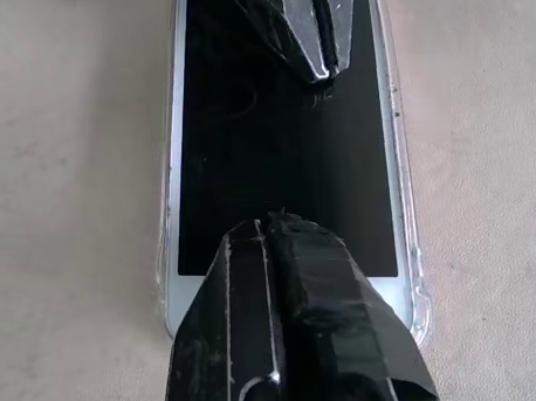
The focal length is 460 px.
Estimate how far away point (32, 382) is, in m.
0.11
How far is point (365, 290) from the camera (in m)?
0.07
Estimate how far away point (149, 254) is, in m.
0.12
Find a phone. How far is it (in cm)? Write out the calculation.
Location: (263, 143)
Endpoints: (167, 124), (402, 130)
Size in pixels = √((402 − 167)² + (130 − 124)²) = 235 px
True size ≈ 6.0 cm
Depth = focal length × true size ÷ size in pixels = 460 × 6.0 ÷ 235 = 11.7 cm
